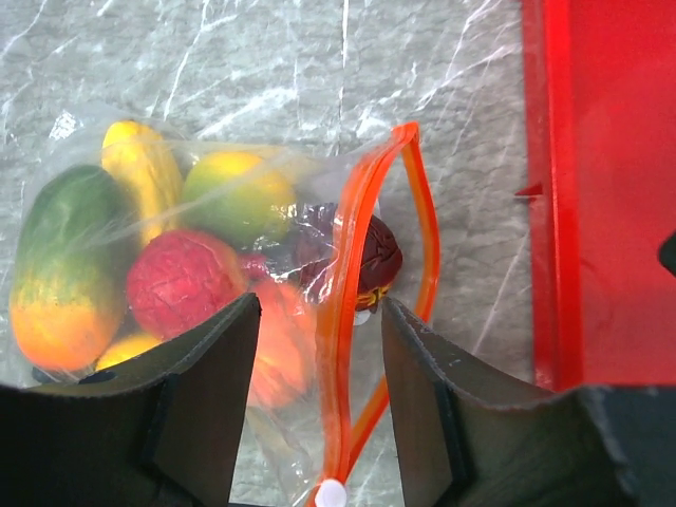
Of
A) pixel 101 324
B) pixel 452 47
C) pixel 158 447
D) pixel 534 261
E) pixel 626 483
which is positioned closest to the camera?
pixel 626 483

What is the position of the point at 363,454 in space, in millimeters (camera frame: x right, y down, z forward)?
(20, 145, 301)

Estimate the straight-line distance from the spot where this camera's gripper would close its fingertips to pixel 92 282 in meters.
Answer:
0.150

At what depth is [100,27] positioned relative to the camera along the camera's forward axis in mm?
318

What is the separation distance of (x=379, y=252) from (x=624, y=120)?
214 mm

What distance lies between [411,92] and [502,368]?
0.699 ft

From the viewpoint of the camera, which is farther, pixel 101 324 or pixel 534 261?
pixel 534 261

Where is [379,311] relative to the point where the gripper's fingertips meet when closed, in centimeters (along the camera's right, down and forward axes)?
(3.7, 2.2, 15.2)

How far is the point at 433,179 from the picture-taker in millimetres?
304

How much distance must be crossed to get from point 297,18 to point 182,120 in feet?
0.385

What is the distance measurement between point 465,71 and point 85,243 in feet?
0.921

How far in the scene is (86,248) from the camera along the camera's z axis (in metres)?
0.228

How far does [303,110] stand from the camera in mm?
310

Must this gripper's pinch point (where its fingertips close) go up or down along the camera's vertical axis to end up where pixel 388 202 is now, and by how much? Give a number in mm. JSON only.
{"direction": "up", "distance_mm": 57}

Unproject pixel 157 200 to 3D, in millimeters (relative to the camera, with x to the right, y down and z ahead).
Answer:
(-109, -34, 250)

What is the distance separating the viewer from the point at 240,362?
0.383 feet

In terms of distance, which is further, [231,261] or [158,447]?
[231,261]

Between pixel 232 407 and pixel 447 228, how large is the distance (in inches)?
9.01

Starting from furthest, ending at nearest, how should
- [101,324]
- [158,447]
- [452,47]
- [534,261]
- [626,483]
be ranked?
1. [452,47]
2. [534,261]
3. [101,324]
4. [158,447]
5. [626,483]

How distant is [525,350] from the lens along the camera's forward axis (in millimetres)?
297

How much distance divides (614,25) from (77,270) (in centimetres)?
39.4

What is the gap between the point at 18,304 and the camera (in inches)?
8.96

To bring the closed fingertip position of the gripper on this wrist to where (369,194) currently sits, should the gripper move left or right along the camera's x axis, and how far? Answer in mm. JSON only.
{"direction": "right", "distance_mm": 20}

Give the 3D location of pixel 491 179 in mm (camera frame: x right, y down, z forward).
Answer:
(114, -57, 302)

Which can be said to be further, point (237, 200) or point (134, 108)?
point (134, 108)

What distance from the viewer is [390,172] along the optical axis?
1.003ft

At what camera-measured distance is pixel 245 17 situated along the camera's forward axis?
31.4 centimetres
